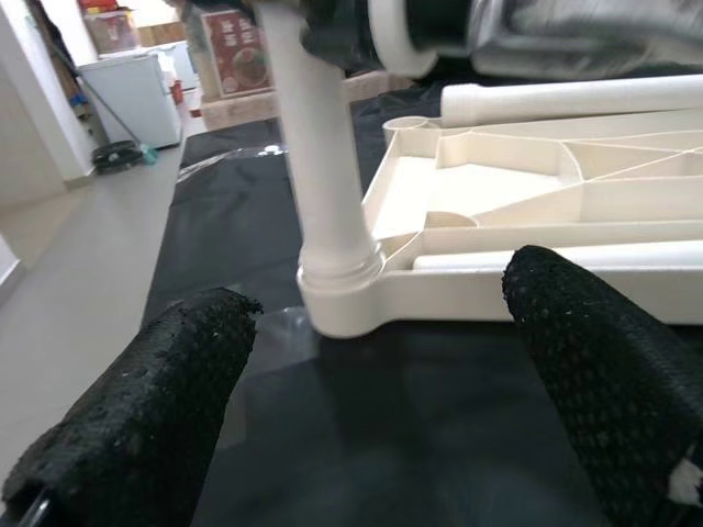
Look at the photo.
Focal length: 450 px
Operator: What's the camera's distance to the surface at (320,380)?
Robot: 0.258 m.
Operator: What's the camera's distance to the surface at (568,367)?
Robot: 0.075 m.
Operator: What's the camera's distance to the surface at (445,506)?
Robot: 0.187 m.
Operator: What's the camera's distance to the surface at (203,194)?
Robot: 0.531 m.
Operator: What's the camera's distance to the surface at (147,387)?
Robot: 0.061 m.
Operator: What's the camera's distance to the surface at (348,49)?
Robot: 0.167 m.
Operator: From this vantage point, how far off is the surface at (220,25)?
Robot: 1.008 m.
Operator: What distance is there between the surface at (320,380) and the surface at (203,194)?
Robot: 0.348 m.
